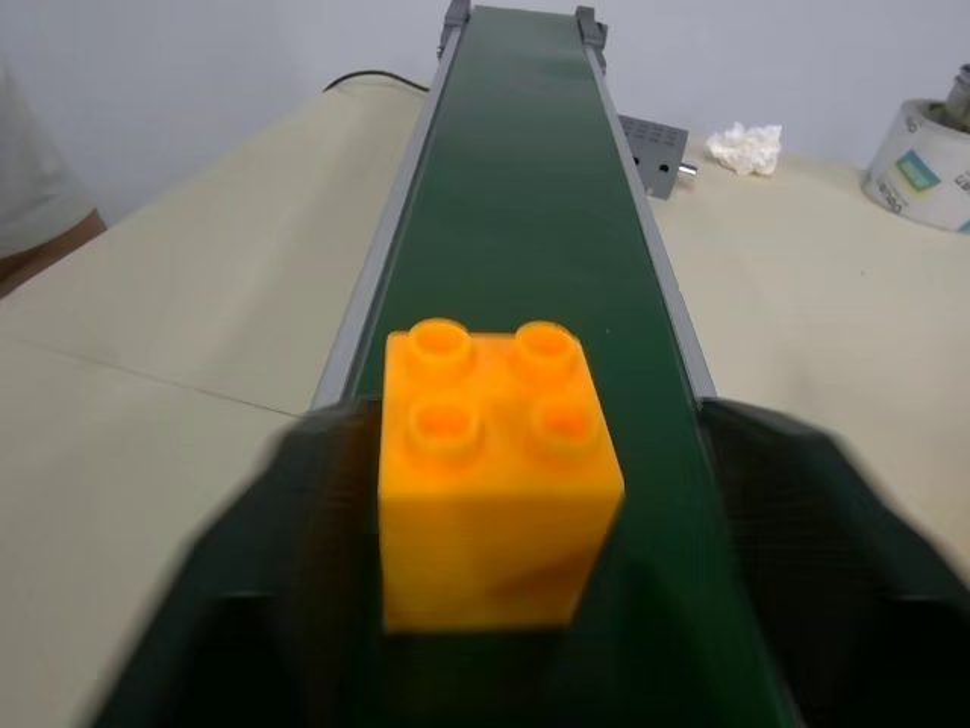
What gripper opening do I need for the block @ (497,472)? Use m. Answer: approximately 0.032m
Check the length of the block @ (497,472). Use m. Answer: approximately 0.046m
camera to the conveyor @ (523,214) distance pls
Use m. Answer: approximately 0.190m
